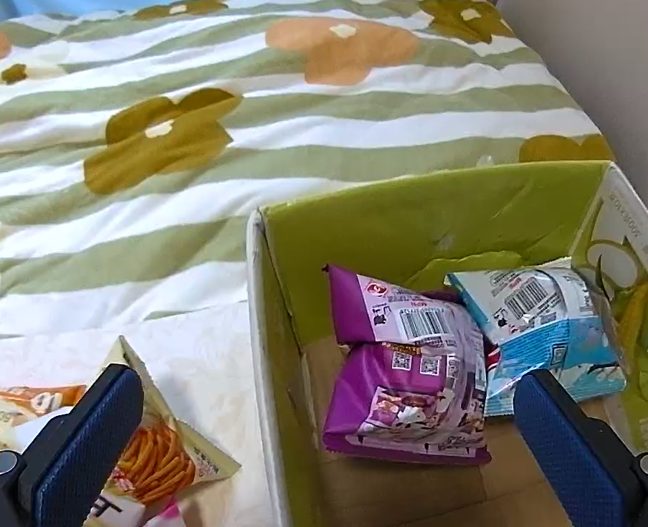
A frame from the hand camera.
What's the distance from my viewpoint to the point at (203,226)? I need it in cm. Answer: About 61.9 cm
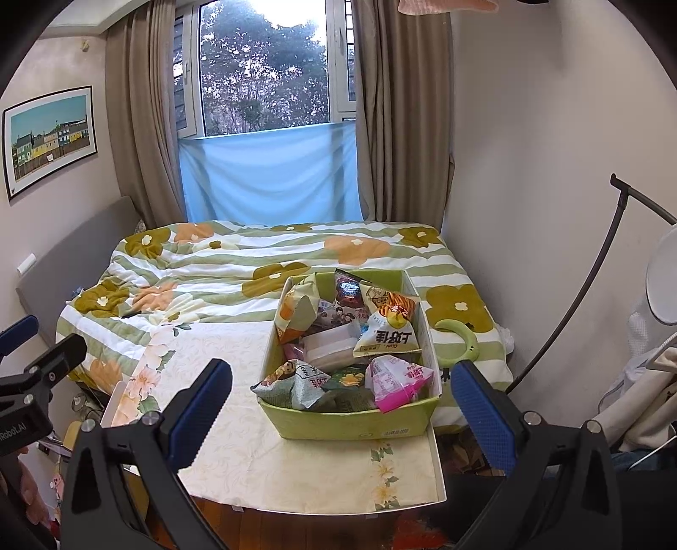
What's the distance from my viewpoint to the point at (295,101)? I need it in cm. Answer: About 132.2 cm
